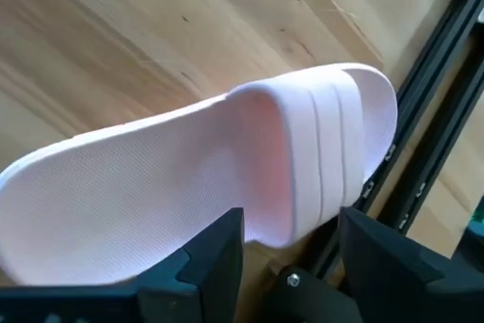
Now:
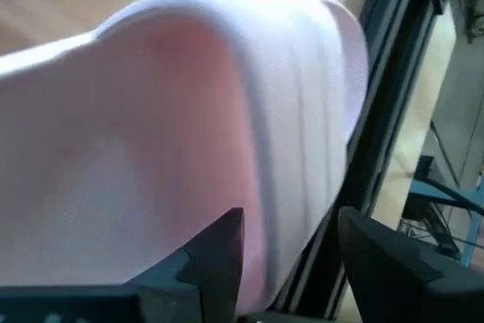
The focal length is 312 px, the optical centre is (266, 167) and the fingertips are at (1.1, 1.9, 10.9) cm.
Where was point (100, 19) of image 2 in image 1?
[231, 87]
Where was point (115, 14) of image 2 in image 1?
[234, 89]
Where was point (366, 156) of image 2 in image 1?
[407, 181]
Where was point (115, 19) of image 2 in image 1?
[233, 91]
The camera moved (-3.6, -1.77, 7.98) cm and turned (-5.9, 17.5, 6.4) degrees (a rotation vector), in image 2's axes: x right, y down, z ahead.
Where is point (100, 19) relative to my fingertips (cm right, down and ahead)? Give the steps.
Same point in image 1: (231, 87)
Lens distortion: small
Without the rotation = (231, 87) rotated by (5.9, -17.5, -6.4) degrees = (112, 53)
Disparity in y = 53 − 19 = 34 px
Pixels from centre = 53 − 167 = -114 px
Depth = (focal length × move down − pixels from centre × move ahead) ÷ disparity = (312 × (-1.77) − (-114) × 7.98) ÷ 34 = (-552.24 − (-909.72)) ÷ 34 = 357.48 ÷ 34 = 10.5 cm
Right of the camera = (x − centre x) × depth ÷ focal length = (100 − 266) × 10.5 ÷ 312 = -5.6 cm
Down from the camera = (y − centre y) × depth ÷ focal length = (19 − 167) × 10.5 ÷ 312 = -5.0 cm
Offset = (right, down, depth) − fingertips = (-5.6, -5.0, 10.5) − (1.1, 1.9, 10.9) = (-6.7, -6.9, -0.4) cm
Would closing now pinch that exact spot? no
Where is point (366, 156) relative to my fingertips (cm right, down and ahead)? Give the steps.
Same point in image 1: (407, 181)
Lens distortion: small
Without the rotation = (407, 181) rotated by (5.9, -17.5, -6.4) degrees = (303, 139)
Disparity in x = 303 − 366 = -63 px
Pixels from centre = 303 − 266 = 37 px
Depth = (focal length × move right − pixels from centre × move ahead) ÷ disparity = (312 × (-3.6) − 37 × 7.98) ÷ (-63) = (-1123.2 − 295.26) ÷ (-63) = -1418.46 ÷ (-63) = 22.5 cm
Right of the camera = (x − centre x) × depth ÷ focal length = (366 − 266) × 22.5 ÷ 312 = 7.2 cm
Down from the camera = (y − centre y) × depth ÷ focal length = (156 − 167) × 22.5 ÷ 312 = -0.8 cm
Offset = (right, down, depth) − fingertips = (7.2, -0.8, 22.5) − (1.1, 1.9, 10.9) = (6.1, -2.7, 11.6) cm
Would closing now pinch that exact spot? no
